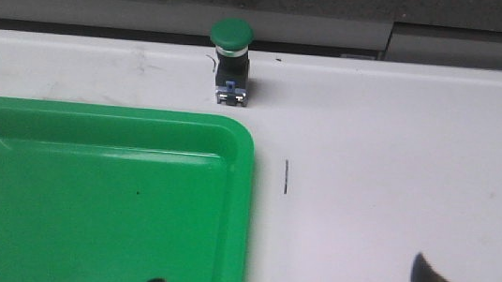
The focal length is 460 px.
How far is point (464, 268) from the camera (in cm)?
37.3
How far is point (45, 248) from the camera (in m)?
0.352
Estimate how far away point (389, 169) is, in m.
0.428
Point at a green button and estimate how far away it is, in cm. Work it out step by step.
Location: (231, 34)
Opposite edges: (211, 35), (252, 35)
Span in pixels = 252 - 211 = 41 px
Actual span ~ 3.6 cm
Distance from the camera = focal length * actual span / span in pixels = 460 * 3.6 / 41 = 40.4 cm
